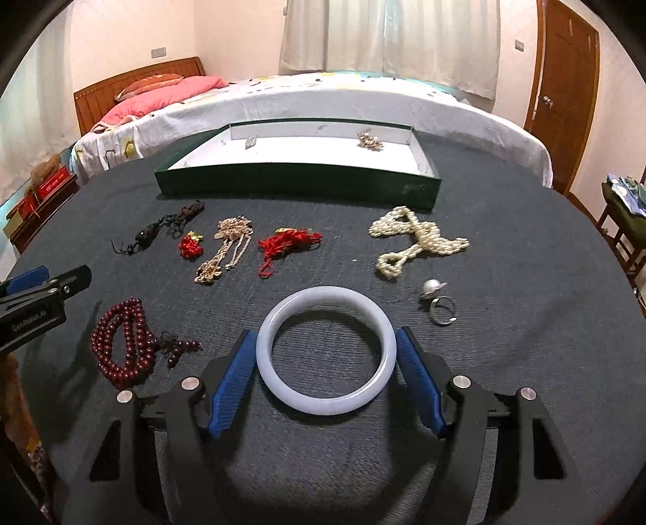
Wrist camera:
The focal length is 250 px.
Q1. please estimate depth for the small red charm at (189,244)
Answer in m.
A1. 0.177 m

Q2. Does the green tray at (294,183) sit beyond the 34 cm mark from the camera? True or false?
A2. False

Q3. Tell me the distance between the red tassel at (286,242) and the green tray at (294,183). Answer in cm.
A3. 8.2 cm

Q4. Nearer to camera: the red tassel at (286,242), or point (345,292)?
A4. Point (345,292)

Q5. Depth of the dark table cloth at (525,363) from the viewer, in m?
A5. 0.112 m

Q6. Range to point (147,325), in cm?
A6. 13.4 cm

